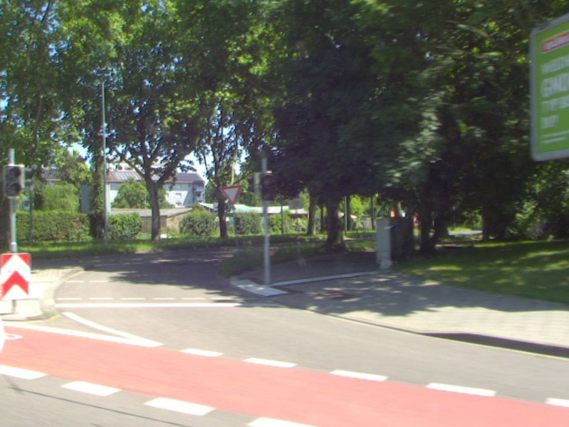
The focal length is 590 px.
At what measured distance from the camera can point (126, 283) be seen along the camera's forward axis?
16700 millimetres

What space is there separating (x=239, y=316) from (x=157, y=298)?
3.16 meters

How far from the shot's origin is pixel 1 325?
500 centimetres

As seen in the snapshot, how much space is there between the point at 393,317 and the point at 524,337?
8.45 ft

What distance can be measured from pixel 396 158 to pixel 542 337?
26.4 ft

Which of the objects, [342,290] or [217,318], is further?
[342,290]

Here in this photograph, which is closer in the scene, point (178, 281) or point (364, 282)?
point (364, 282)

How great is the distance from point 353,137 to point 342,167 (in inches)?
71.3

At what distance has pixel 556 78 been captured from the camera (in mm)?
13408

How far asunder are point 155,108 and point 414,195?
1963 cm

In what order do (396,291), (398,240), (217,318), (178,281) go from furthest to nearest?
(398,240) → (178,281) → (396,291) → (217,318)

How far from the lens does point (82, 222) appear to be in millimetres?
55176

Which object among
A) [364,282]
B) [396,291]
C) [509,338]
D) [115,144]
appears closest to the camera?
[509,338]

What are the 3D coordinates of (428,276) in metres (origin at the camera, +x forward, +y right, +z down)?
(15.59, 3.64, 1.55)

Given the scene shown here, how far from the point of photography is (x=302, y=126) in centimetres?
2065

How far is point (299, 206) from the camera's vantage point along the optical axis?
24427 millimetres

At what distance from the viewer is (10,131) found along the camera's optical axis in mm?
30323

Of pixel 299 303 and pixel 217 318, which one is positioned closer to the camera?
pixel 217 318

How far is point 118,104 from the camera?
115 feet

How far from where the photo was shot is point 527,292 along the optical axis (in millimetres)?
12105

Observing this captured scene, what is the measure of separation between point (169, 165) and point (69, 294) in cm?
2747

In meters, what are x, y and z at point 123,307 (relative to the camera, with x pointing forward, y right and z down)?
(11.31, -3.18, 1.79)

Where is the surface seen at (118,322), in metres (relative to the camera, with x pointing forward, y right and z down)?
(9.38, -2.73, 1.71)
